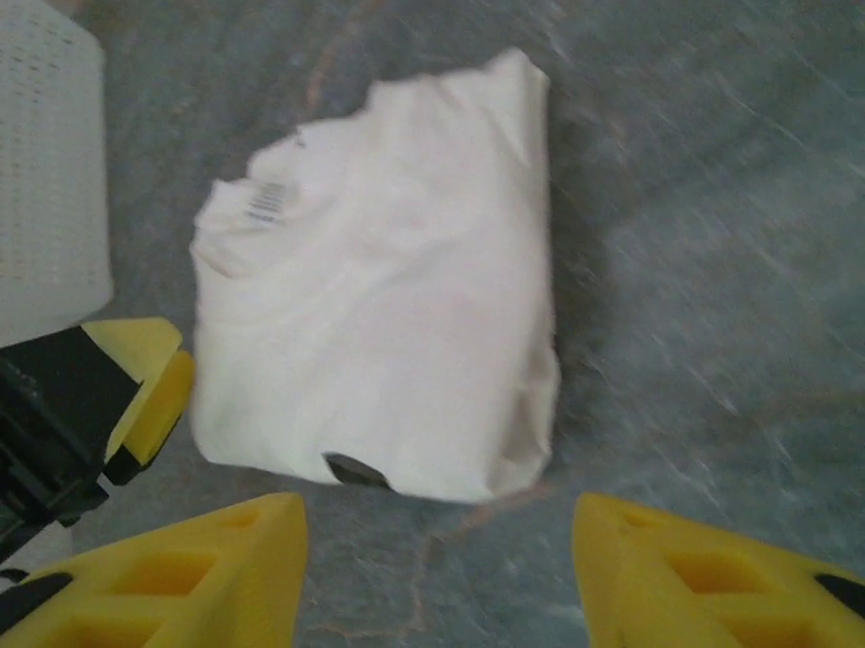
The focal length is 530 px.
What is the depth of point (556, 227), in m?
0.213
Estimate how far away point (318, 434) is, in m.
0.227
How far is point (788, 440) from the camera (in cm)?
16.2
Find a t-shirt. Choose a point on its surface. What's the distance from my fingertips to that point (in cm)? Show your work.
Where the fingertips would meet: pixel (440, 518), depth ~ 9.3 cm
T-shirt: pixel (385, 311), depth ~ 20.9 cm
Ahead = object depth - fingertip depth = 20.9 - 9.3 = 11.6 cm
Right of the fingertips ~ -2.1 cm
Down from the fingertips ~ -3.8 cm
Straight-line distance = sqrt(ahead**2 + right**2 + down**2) = sqrt(11.6**2 + (-2.1)**2 + (-3.8)**2) = 12.4 cm
